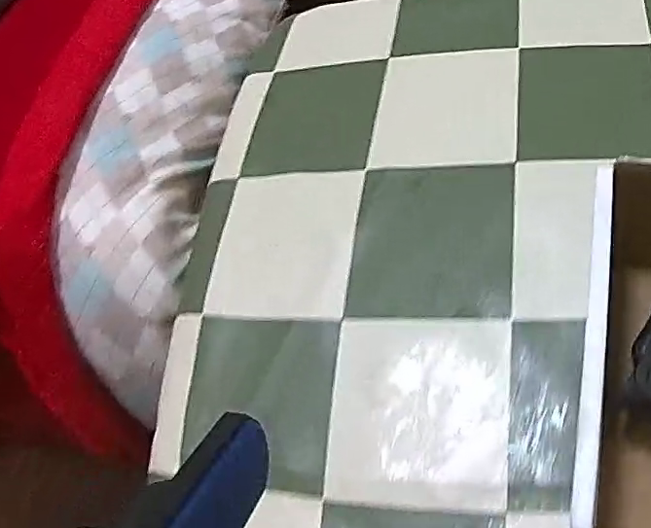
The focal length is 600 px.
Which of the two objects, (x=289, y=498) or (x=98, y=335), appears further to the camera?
(x=98, y=335)

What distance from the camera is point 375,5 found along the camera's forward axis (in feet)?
1.180

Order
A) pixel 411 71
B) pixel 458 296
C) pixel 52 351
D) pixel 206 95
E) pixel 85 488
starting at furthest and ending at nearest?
pixel 85 488 → pixel 206 95 → pixel 52 351 → pixel 411 71 → pixel 458 296

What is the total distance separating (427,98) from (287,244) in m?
0.106

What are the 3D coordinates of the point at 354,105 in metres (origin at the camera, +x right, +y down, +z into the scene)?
(0.014, -0.087, 0.322)

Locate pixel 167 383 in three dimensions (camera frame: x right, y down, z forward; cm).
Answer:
(-8.1, 5.8, 28.8)

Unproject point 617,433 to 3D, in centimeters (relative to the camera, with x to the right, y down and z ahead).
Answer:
(10.6, 6.6, 19.9)

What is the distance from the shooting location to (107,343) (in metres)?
0.346

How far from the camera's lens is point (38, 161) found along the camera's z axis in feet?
1.107

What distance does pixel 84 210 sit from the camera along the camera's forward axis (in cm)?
33.9

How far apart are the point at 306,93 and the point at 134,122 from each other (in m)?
0.116

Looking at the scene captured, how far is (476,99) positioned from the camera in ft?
0.966

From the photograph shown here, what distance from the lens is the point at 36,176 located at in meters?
0.333

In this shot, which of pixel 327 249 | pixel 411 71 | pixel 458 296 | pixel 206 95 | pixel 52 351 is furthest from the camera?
pixel 206 95

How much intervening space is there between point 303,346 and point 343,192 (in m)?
0.081

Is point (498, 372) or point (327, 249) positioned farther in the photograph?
point (327, 249)

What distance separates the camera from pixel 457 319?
0.807 feet

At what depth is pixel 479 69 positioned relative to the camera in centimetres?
30.3

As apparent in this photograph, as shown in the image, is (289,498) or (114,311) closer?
(289,498)

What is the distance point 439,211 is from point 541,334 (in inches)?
3.03

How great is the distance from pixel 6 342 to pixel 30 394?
0.084m

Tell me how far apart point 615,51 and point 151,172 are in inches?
11.07

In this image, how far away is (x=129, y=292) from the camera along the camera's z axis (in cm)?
33.4
